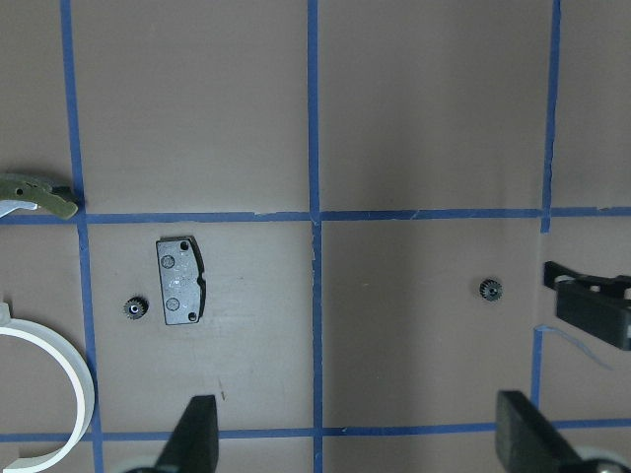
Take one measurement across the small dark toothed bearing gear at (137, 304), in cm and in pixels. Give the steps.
True span ≈ 2.4 cm
Edges: (127, 316), (144, 298)
Span in pixels = √((144 - 127)² + (316 - 298)²) = 25 px
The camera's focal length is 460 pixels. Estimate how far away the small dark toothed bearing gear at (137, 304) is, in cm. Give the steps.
Distance from the camera = focal length · true span / span in pixels = 460 · 2.4 / 25 = 44.2 cm
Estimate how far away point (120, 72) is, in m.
0.450
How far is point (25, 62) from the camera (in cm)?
44.7
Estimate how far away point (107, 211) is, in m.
0.468
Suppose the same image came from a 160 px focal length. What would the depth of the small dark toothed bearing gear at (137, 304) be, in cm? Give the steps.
Distance from the camera = focal length · true span / span in pixels = 160 · 2.4 / 25 = 15.4 cm
